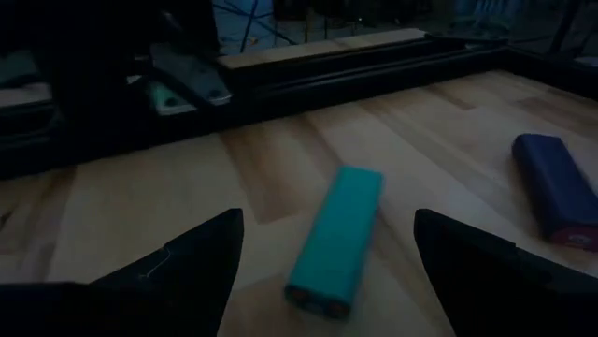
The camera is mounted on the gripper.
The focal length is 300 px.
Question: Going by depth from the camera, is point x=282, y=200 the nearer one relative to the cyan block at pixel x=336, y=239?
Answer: no

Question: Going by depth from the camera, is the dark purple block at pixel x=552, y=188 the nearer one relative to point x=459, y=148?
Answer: yes

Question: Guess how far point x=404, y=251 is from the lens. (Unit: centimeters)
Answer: 13.6 centimeters

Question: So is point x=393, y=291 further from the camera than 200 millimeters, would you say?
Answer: no

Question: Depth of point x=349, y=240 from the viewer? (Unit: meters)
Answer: 0.124 meters

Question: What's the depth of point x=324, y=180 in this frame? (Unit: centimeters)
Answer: 17.9 centimeters

